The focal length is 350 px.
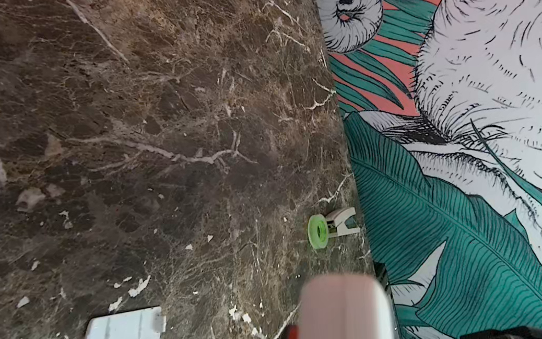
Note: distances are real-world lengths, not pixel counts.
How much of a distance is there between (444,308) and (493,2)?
65.2 centimetres

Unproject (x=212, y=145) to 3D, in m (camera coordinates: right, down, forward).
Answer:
(-0.061, -0.027, 0.411)

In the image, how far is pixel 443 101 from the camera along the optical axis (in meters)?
0.716

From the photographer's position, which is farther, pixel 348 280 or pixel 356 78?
pixel 356 78

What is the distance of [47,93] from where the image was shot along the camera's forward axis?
0.280 m

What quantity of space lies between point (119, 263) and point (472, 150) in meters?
0.688

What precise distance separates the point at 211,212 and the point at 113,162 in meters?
0.114

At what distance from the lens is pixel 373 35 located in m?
0.778

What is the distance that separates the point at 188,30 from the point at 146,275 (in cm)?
24.4

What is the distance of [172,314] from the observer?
0.340 metres

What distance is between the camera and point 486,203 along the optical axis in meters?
0.704

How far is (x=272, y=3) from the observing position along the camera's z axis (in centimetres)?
58.0

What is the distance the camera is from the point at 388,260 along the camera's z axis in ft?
2.771

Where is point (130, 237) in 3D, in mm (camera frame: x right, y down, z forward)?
(-110, 50, 318)

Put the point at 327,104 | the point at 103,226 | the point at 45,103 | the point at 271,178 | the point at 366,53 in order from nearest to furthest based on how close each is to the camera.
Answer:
the point at 45,103
the point at 103,226
the point at 271,178
the point at 327,104
the point at 366,53

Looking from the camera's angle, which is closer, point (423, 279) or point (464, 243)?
point (464, 243)

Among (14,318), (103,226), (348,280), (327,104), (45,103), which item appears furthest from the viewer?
(327,104)

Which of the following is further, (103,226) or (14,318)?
(103,226)

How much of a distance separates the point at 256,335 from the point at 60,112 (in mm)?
290

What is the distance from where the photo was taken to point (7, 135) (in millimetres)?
258

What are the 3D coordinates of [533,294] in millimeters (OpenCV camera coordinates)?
(564, 253, 683)

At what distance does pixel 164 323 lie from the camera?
1.049 feet

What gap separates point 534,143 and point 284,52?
53.4 cm
